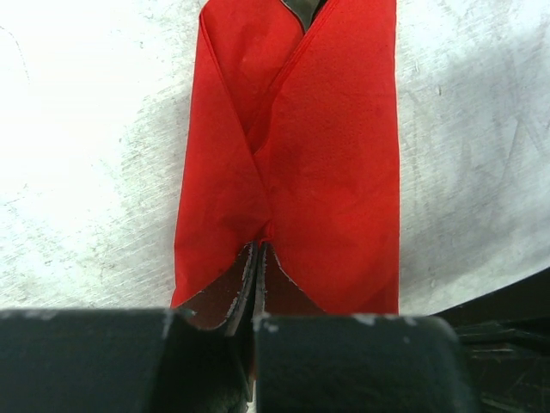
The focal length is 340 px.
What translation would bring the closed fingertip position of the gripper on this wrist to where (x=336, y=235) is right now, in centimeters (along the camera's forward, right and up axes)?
(0.1, 3.3, 0.6)

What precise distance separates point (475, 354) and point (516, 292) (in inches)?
0.91

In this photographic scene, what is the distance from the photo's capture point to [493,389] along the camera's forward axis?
0.095 meters

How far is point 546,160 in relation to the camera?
0.185 m

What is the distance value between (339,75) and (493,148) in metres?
0.099

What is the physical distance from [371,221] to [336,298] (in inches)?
1.55

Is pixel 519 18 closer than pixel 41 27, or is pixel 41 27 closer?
pixel 41 27

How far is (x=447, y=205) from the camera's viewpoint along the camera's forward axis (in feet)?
0.576

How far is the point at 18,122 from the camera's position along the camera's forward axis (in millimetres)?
119

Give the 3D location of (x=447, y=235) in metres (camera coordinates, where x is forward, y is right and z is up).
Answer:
(0.181, 0.094, -0.013)

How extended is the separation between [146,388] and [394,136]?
142 millimetres

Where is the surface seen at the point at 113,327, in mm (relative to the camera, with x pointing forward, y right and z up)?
(32, -15, -11)

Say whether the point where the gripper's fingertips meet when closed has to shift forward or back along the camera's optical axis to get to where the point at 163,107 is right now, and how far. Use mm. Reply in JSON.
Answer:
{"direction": "back", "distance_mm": 19}

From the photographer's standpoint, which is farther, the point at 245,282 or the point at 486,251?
the point at 486,251

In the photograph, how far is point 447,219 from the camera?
0.178 meters

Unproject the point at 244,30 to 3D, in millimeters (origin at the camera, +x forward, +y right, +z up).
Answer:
(127, -11, 68)

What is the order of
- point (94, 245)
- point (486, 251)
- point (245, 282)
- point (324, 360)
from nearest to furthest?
point (324, 360), point (245, 282), point (94, 245), point (486, 251)

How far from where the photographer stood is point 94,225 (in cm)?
13.5

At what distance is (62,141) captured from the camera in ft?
0.408

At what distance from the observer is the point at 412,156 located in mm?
163

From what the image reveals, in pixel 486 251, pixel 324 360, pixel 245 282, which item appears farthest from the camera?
pixel 486 251

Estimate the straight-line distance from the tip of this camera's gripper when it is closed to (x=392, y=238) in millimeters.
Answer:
62

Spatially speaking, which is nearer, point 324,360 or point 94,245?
point 324,360

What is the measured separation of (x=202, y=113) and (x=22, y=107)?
6.3cm

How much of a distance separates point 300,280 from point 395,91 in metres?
0.092

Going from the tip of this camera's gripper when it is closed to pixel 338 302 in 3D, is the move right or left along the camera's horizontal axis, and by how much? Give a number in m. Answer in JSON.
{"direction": "right", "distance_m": 0.036}

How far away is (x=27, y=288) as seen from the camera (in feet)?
0.440
